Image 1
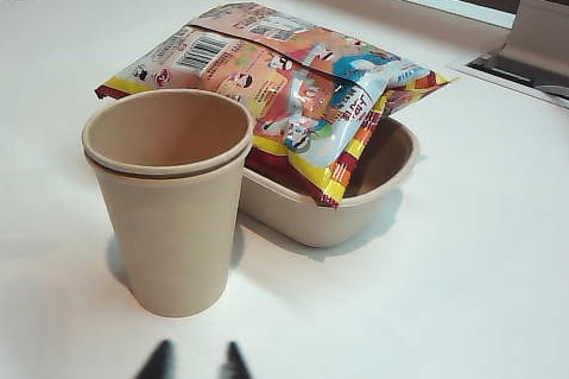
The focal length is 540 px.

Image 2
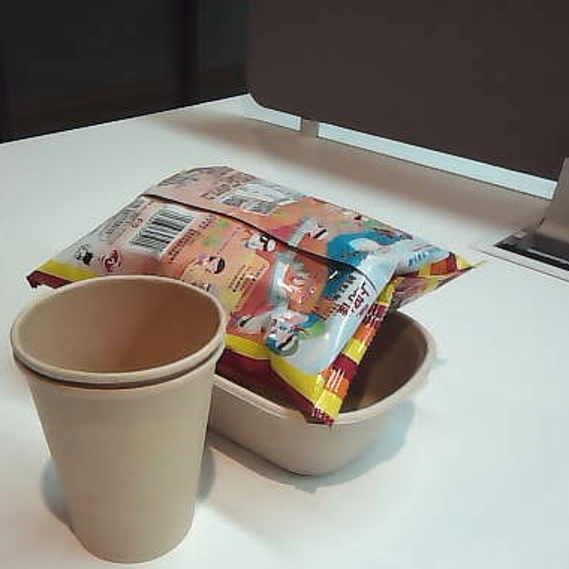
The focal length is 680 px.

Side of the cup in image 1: left.
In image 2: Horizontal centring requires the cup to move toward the right.
